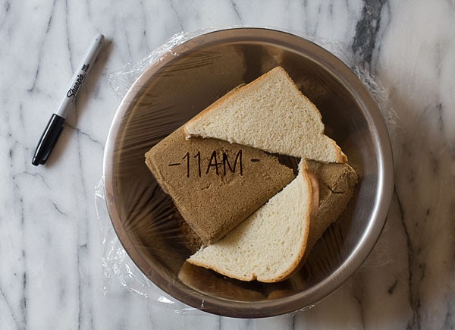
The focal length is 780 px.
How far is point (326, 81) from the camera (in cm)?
72.2
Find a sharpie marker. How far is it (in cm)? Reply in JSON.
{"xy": [67, 103], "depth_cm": 77.8}
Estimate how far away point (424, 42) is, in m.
0.77
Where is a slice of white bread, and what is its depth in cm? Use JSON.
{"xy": [268, 120], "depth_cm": 71.7}
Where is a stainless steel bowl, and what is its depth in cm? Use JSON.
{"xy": [195, 94], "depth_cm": 75.0}
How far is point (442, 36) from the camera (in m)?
0.77
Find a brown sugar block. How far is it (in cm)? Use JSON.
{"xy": [215, 180], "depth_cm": 71.3}
